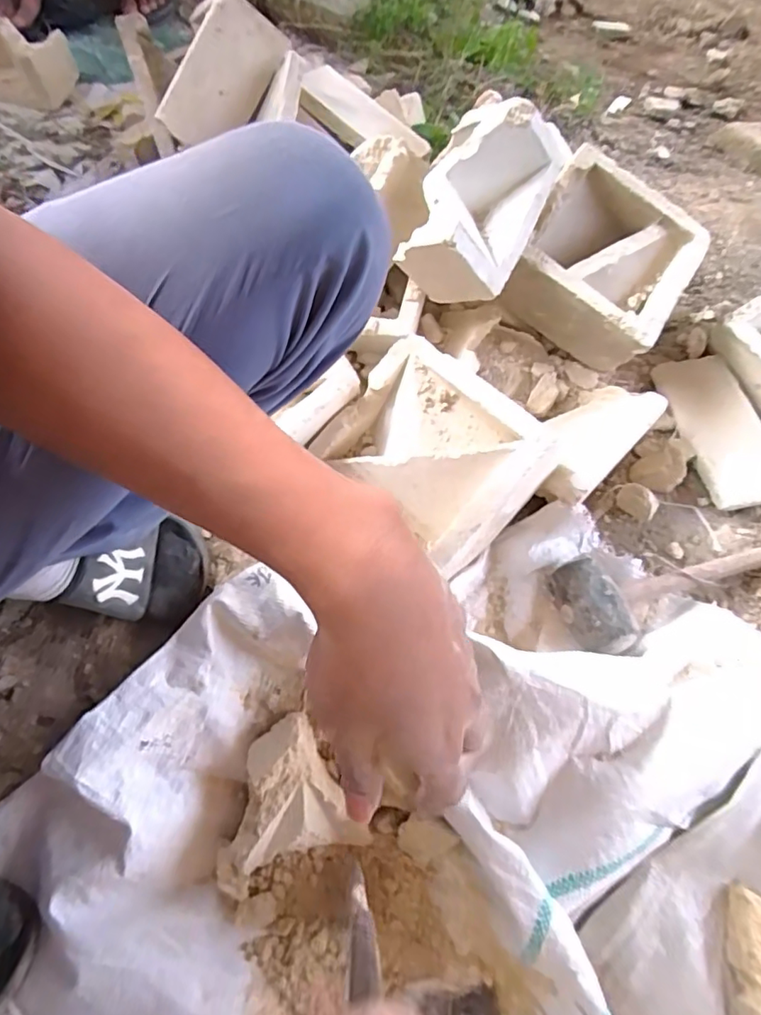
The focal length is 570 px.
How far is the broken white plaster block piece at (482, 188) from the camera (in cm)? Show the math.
Edges: (528, 101), (430, 301)
Actual size ≈ 25.0 cm
Size in the image = √((528 − 430)² + (301 − 101)²) = 223 px
Depth = focal length × actual size / size in the image = 570 × 25.0 / 223 = 63.9 cm
